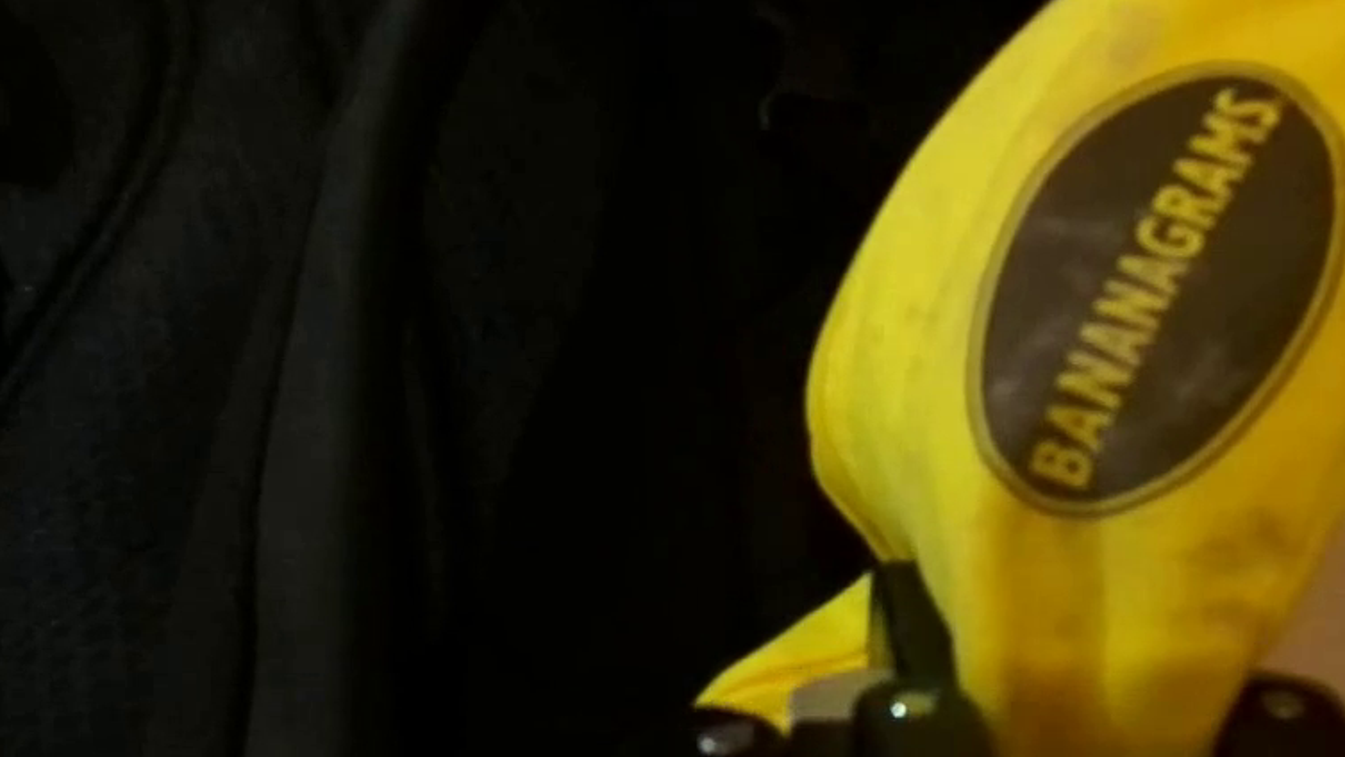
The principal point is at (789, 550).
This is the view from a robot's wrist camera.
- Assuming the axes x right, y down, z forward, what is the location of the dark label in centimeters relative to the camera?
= 3.4, -2.5, 11.7
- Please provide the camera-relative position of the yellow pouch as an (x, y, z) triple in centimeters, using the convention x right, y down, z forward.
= 3.0, -1.8, 11.9
